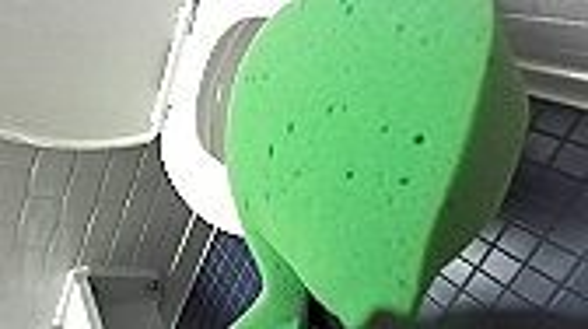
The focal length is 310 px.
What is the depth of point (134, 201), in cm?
93.5
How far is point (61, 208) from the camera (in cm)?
81.0
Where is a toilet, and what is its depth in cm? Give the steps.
Position in the image: (110, 295)
Edges: (64, 297), (159, 297)
Span in the image = 159 − 64 = 95 px
Physical span ≈ 29.8 cm
Depth = focal length × physical span / span in the image = 310 × 29.8 / 95 = 97.2 cm
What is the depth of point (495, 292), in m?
0.537
